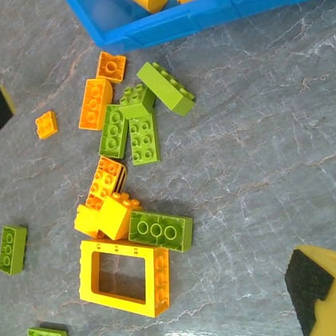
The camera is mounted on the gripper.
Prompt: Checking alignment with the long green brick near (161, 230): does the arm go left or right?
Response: right

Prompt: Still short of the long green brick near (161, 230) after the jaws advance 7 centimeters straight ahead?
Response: Yep.

